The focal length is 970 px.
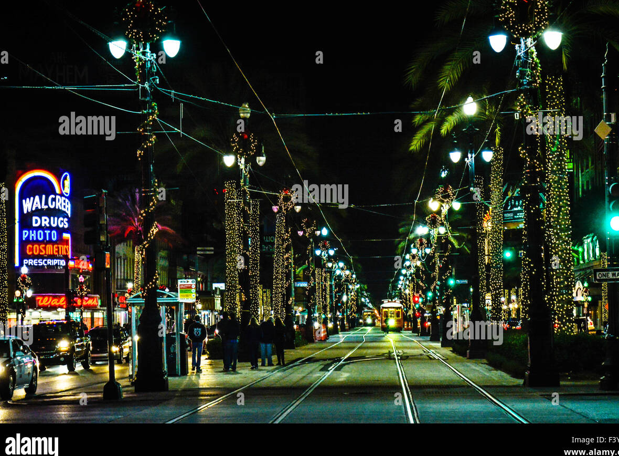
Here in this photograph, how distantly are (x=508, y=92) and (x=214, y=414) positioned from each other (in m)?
16.5

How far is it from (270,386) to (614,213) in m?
10.2

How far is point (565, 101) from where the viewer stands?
99.3ft

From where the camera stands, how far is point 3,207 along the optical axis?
2244 inches

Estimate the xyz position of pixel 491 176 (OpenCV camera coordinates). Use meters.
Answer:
(7.54, -2.12, 40.18)

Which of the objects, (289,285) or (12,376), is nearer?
(12,376)

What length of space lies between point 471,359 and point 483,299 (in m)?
8.47

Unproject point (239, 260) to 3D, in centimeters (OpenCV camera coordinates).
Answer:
(-283, 133, 3955)

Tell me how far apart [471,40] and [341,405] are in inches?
531

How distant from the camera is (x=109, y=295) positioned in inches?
878

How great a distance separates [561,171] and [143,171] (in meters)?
12.8

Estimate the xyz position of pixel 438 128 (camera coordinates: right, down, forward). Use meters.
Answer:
(4.71, -3.62, 35.26)

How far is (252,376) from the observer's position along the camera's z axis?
31.1 m

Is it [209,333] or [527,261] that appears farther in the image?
[209,333]

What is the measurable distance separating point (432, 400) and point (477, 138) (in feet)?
66.5

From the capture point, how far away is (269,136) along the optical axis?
4214 centimetres

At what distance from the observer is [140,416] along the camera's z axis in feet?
59.4

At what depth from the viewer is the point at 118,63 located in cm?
6357

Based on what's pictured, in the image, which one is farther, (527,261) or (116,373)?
(116,373)

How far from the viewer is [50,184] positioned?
204 feet

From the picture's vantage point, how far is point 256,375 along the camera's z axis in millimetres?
32004
